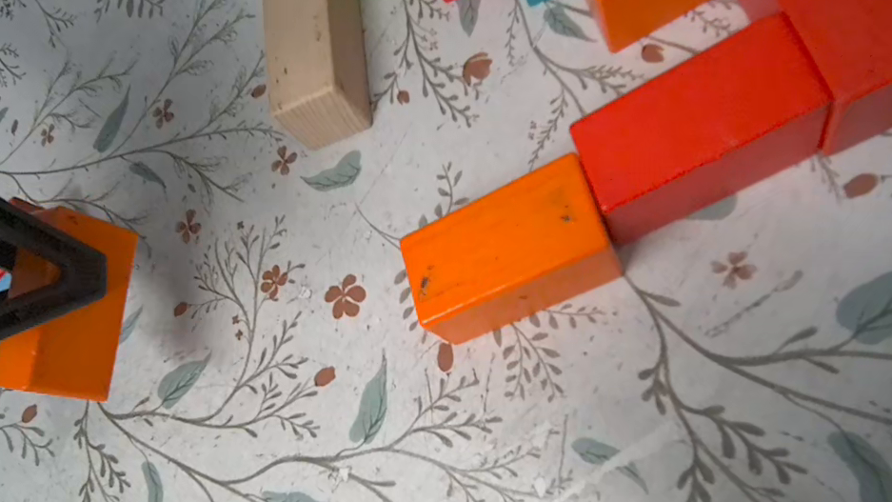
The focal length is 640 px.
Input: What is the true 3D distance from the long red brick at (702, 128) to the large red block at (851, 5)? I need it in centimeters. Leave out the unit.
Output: 4.3
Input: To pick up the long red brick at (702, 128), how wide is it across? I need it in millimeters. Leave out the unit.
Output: 37
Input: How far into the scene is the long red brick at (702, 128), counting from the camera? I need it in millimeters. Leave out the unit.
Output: 171
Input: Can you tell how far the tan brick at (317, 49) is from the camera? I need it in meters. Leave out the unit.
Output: 0.236
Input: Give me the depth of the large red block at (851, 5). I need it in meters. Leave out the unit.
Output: 0.161
